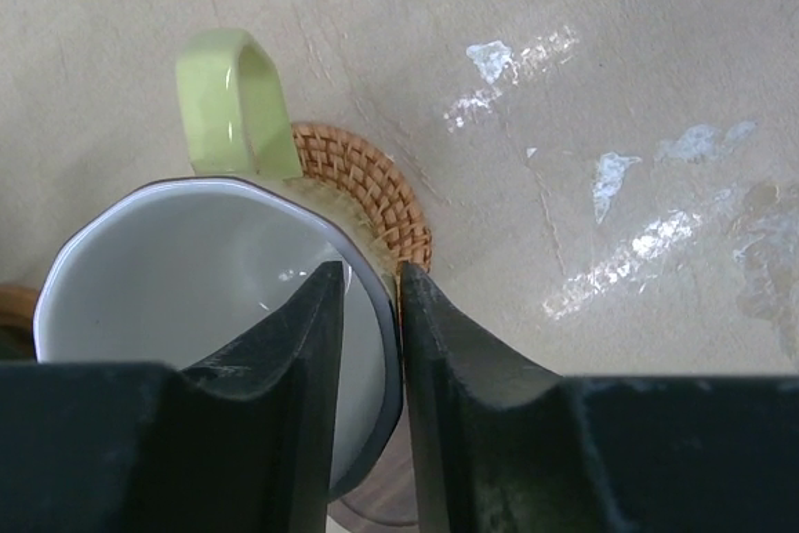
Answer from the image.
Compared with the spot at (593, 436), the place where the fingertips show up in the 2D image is higher.
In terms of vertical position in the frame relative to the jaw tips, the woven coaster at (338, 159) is further up.
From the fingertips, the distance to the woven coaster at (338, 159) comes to 9 centimetres.
